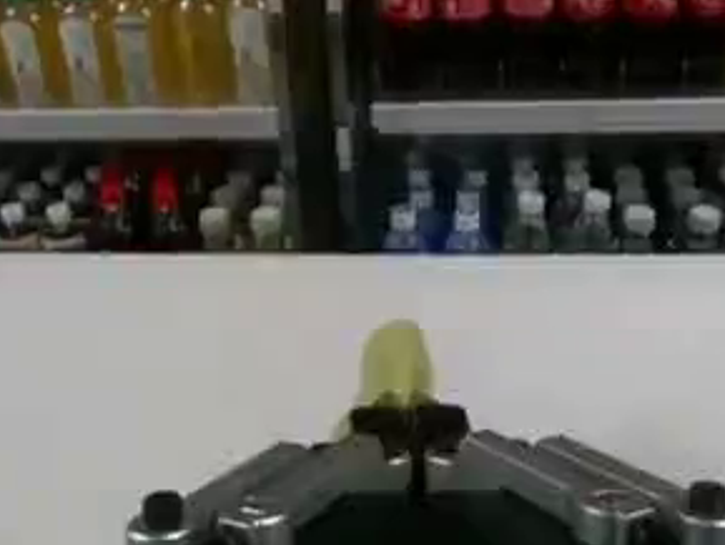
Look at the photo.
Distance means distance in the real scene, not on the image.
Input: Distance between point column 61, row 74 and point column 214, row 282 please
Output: 67.8 centimeters
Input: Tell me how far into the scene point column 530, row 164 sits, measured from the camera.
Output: 115.8 centimeters
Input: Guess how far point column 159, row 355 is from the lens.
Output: 44.9 centimeters
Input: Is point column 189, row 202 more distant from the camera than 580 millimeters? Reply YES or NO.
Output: YES
